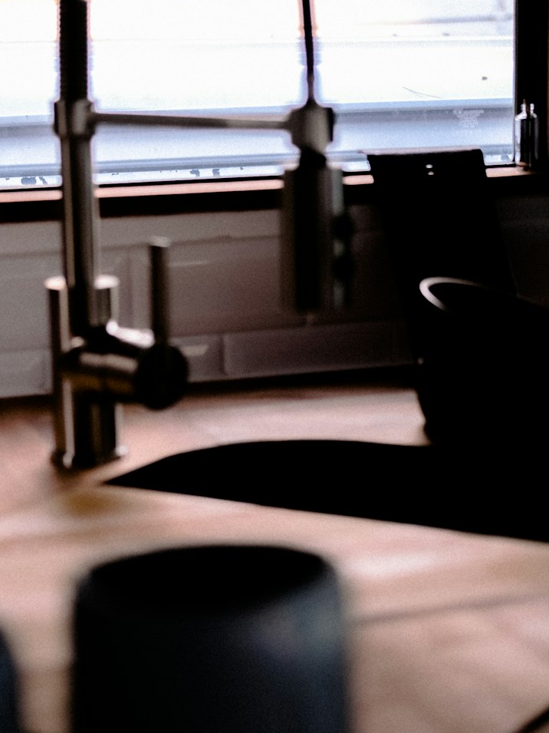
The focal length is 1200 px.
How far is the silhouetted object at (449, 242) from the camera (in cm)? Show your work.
Edge pixels: (371, 155), (419, 357)
Physical size ≈ 28.2 cm
Size in pixels = sqrt((419 - 371)^2 + (357 - 155)^2) = 208 px
Distance = focal length * physical size / size in pixels = 1200 * 28.2 / 208 = 162.7 cm
